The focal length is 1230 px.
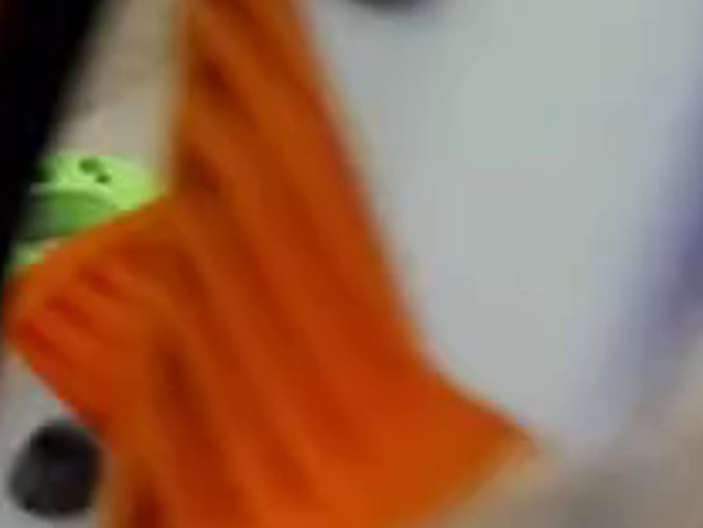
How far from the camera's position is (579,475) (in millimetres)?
393

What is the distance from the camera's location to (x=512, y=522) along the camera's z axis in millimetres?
374

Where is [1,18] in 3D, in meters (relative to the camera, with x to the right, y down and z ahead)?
(-0.035, -0.025, 0.120)

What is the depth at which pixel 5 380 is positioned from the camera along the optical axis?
0.17 metres

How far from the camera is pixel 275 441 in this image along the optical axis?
0.12 metres

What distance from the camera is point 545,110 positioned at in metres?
0.08

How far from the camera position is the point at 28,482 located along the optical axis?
0.15 meters

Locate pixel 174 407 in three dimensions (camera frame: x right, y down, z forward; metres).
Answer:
(-0.018, 0.014, 0.122)

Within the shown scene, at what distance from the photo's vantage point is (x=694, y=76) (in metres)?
0.08

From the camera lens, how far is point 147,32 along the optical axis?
21.92 inches

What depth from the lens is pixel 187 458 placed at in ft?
0.41
